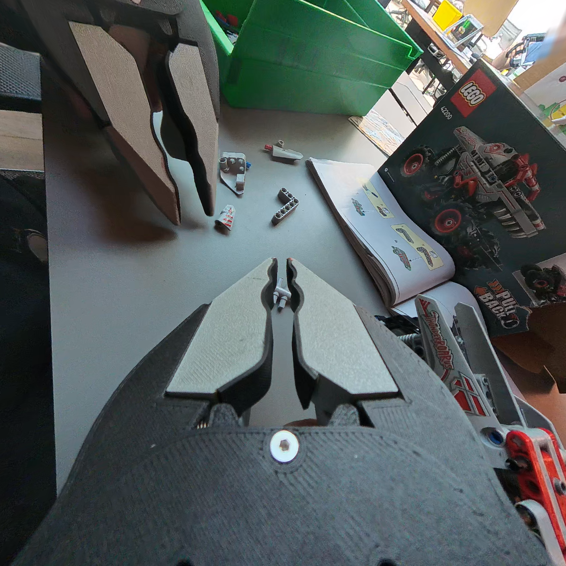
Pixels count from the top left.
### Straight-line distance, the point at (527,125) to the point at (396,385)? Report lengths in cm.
My estimate is 29.8 centimetres.

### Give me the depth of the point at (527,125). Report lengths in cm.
Its depth is about 21.7 centimetres.

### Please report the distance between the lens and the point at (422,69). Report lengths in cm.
The depth is 318.3 centimetres.

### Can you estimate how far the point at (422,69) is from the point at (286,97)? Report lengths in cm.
I get 433.1 centimetres.

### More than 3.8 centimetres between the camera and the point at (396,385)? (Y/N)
Y

